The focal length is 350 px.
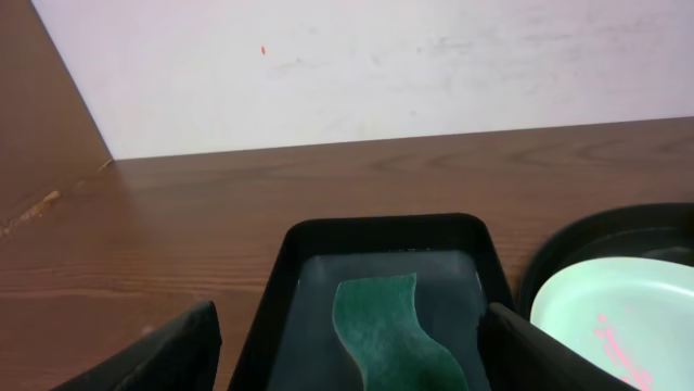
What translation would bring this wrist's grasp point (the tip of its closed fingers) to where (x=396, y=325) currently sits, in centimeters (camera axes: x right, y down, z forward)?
(3.4, 5.9, 15.6)

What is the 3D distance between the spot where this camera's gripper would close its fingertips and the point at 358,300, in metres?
0.186

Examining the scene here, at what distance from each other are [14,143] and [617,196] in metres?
0.812

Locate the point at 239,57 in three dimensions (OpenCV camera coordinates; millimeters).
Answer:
(-175, -221, 558)

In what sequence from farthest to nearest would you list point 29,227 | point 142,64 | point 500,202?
point 142,64 → point 29,227 → point 500,202

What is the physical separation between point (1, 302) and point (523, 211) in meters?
0.575

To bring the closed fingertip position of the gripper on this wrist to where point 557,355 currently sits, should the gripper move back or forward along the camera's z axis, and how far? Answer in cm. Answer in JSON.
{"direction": "back", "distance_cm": 3.0}

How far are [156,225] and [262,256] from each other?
0.185 metres

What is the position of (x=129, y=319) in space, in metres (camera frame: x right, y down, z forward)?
(-0.207, 0.117, 0.329)

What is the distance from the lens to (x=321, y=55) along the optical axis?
0.544m

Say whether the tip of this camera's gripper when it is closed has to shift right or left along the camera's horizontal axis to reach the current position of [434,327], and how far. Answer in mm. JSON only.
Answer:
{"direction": "right", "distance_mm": 69}

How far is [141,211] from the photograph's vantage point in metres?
0.503

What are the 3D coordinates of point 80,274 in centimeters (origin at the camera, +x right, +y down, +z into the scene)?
(-30.7, 8.9, 39.9)

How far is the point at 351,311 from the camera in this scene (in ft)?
0.877

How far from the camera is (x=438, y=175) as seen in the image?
484 millimetres

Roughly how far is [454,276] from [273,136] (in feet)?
1.372

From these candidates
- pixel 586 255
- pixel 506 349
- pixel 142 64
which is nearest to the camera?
pixel 506 349

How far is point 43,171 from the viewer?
55.6cm

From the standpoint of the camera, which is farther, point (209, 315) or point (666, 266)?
point (666, 266)

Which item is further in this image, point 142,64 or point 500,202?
point 142,64

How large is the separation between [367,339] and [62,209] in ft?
1.813

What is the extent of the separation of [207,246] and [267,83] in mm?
293

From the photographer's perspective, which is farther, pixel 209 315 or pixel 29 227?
pixel 29 227

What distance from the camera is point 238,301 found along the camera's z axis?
13.10 inches

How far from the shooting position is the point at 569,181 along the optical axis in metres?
0.431

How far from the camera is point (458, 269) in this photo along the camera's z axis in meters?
0.331

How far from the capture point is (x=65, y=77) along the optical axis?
1.953 ft
